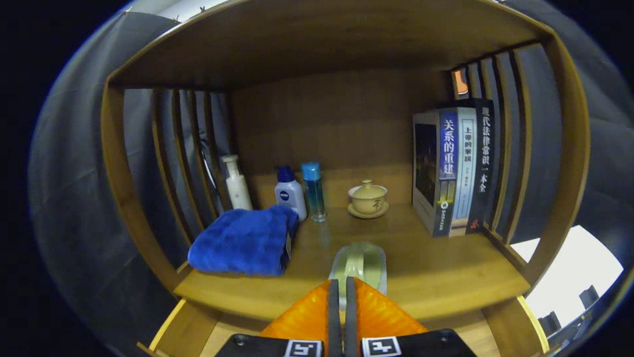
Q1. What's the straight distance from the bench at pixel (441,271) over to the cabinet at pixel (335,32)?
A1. approximately 41.9 cm

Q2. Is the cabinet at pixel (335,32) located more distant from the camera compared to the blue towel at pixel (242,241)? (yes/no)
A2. no

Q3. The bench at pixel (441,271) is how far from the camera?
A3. approximately 24.9 cm

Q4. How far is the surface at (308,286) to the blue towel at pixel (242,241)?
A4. approximately 12.8 cm

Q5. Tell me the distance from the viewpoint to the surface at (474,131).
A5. approximately 27.1 cm

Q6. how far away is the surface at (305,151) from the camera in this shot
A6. approximately 51.7 cm

